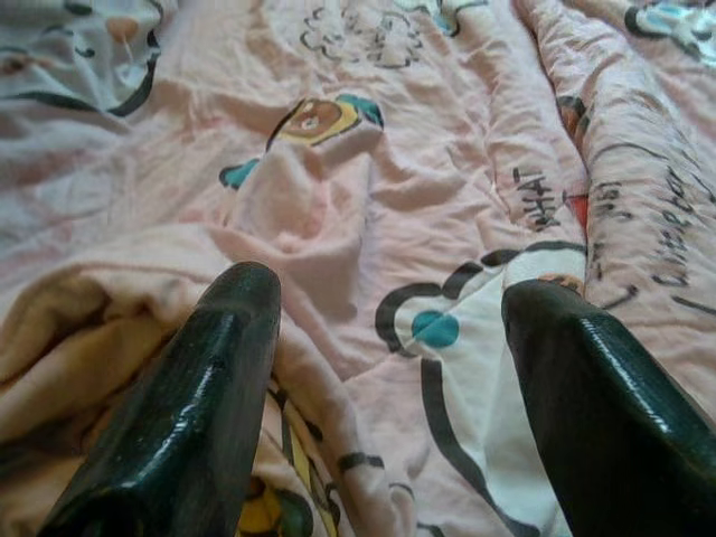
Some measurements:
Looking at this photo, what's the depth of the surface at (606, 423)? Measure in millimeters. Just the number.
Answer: 63
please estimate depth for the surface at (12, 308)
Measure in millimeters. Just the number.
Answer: 166
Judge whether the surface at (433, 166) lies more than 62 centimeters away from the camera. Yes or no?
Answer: No
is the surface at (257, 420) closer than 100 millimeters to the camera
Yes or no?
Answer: Yes
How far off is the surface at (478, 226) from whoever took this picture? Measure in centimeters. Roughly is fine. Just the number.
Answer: 30
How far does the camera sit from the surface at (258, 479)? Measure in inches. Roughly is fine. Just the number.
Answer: 6
